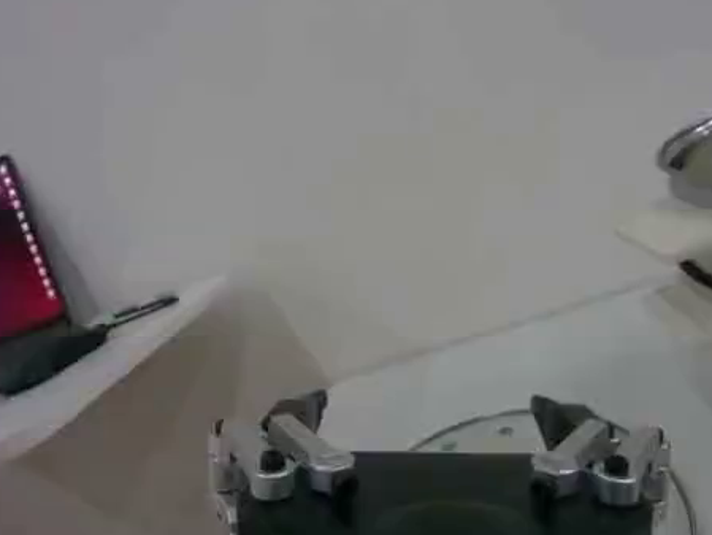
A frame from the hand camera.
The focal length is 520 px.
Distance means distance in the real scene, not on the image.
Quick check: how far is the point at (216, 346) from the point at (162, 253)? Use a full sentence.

The distance from the point at (216, 346) to the point at (162, 253) is 159 mm.

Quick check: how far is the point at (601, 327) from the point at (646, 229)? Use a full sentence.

The distance from the point at (601, 327) to the point at (646, 229) is 327 mm.

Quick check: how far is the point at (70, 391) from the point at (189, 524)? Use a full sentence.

The distance from the point at (70, 391) to the point at (189, 524) is 609 mm.

